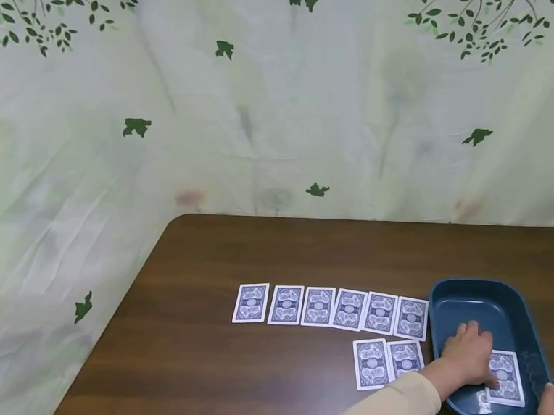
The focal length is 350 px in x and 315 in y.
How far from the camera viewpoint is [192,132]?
69.3 centimetres

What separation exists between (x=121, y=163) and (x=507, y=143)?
0.70 meters

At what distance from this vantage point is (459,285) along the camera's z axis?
0.54m

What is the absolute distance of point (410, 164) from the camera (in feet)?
2.11

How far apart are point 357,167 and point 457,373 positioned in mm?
434

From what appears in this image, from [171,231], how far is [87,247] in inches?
10.09

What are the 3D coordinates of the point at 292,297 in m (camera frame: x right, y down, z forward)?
(0.030, 0.191, 0.673)

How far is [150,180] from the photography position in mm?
772

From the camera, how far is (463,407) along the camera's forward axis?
17.48 inches

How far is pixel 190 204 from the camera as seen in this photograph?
33.96 inches

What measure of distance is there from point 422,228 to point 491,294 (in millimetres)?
262

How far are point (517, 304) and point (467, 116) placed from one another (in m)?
0.36

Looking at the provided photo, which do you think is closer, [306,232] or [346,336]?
[346,336]

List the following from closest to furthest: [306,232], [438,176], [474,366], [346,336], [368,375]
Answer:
[474,366] → [368,375] → [346,336] → [438,176] → [306,232]

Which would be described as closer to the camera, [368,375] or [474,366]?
[474,366]

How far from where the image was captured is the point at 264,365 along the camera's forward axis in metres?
0.58

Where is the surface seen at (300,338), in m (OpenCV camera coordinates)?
(0.041, 0.255, 0.611)

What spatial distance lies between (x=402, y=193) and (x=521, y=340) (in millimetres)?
376

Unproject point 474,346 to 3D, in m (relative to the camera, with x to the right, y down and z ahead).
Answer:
(0.287, 0.228, 0.457)

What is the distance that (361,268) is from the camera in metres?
0.70

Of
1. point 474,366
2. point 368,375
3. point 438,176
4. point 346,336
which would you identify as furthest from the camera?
point 438,176

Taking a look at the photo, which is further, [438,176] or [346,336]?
[438,176]

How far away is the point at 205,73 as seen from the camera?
0.59 m
